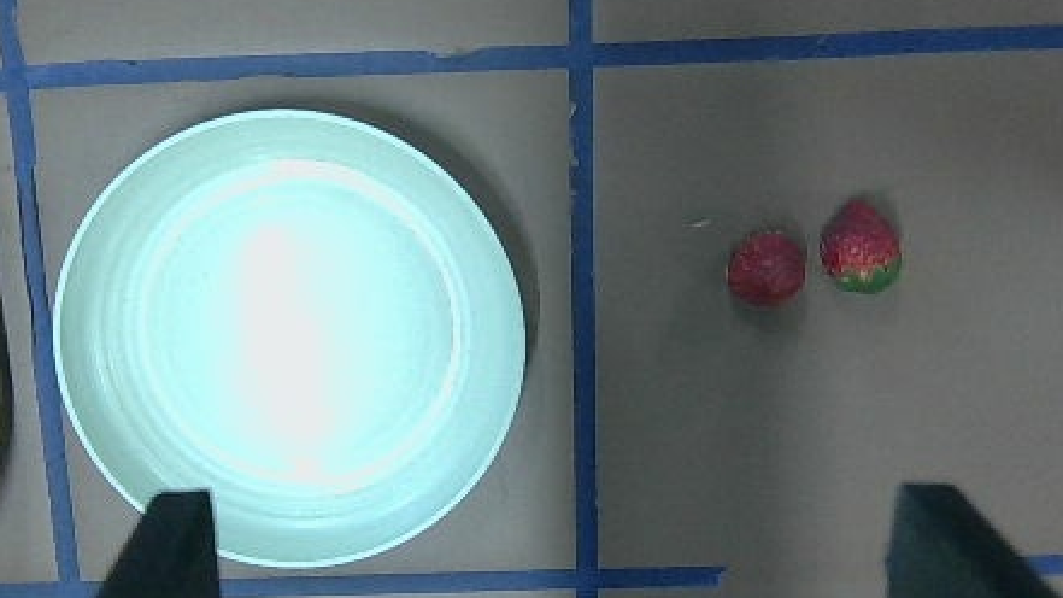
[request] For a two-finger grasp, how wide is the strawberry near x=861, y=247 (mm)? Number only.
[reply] 35
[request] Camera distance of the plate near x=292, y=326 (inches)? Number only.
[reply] 19.2
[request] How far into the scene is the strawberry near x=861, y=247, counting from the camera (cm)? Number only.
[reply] 45.5
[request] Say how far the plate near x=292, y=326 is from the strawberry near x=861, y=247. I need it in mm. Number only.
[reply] 239
